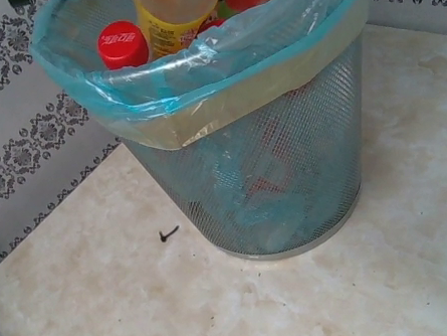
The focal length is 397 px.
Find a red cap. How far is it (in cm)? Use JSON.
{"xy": [123, 45], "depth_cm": 26.4}
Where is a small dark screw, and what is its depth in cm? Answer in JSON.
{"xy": [168, 234], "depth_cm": 52.7}
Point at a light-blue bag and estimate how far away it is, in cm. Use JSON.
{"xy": [269, 62], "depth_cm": 22.9}
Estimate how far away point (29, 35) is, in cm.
57.9
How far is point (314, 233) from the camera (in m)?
0.413
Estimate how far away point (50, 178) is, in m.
0.701
